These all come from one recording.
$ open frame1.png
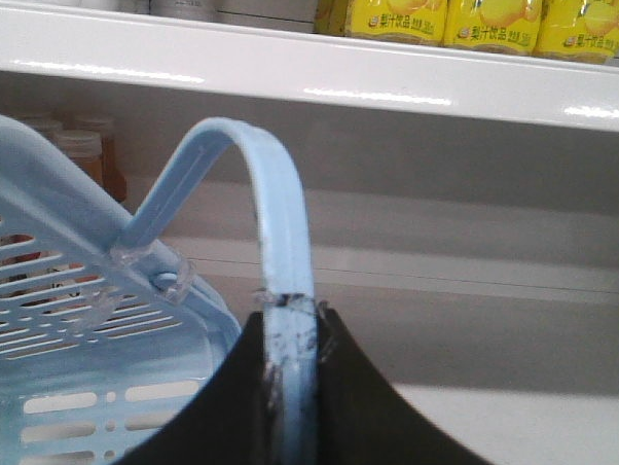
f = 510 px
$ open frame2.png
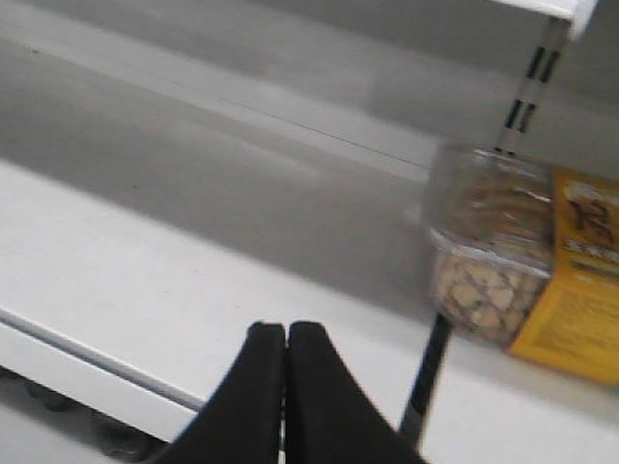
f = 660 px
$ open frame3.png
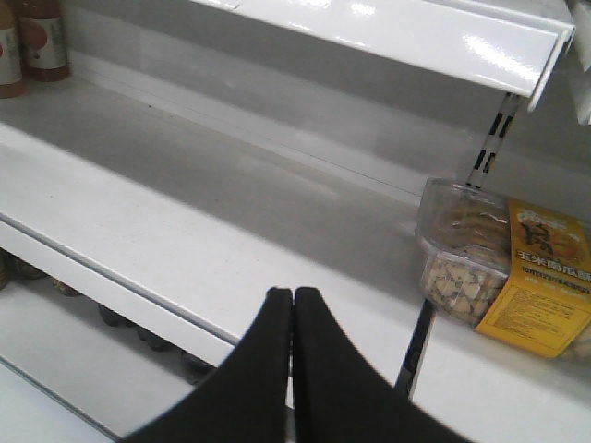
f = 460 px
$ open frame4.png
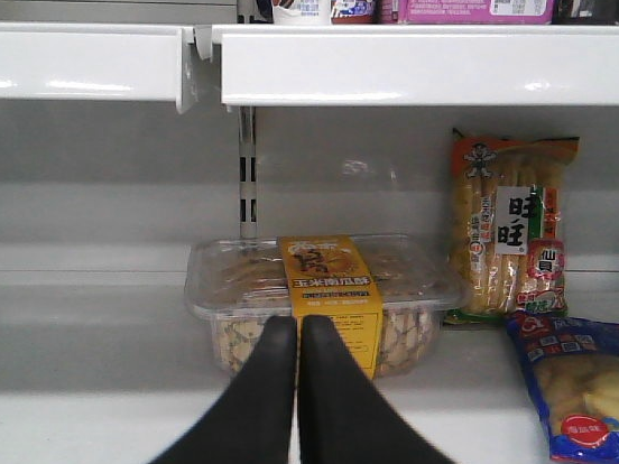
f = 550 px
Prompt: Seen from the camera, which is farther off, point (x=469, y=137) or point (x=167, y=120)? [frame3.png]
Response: Point (x=167, y=120)

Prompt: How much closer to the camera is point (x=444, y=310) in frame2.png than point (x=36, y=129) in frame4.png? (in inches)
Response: 4.7 inches

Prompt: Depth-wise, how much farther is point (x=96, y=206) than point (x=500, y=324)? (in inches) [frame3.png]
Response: 4.1 inches

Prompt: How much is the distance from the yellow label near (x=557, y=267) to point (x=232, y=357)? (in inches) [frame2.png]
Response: 8.3 inches

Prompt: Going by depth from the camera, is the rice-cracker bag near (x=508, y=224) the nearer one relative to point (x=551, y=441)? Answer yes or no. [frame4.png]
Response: No

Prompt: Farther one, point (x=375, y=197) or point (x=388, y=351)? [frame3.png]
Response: Point (x=375, y=197)

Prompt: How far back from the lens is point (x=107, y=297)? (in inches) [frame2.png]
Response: 17.9 inches

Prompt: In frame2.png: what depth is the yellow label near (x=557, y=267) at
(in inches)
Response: 16.1 inches

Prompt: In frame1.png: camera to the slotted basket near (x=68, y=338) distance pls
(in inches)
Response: 11.5 inches

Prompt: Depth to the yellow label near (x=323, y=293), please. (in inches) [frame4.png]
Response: 17.8 inches

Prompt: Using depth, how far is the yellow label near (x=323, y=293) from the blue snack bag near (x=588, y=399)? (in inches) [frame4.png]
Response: 8.3 inches

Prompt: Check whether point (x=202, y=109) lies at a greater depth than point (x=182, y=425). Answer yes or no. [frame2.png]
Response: Yes

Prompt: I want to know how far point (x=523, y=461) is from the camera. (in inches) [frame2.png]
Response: 15.8 inches

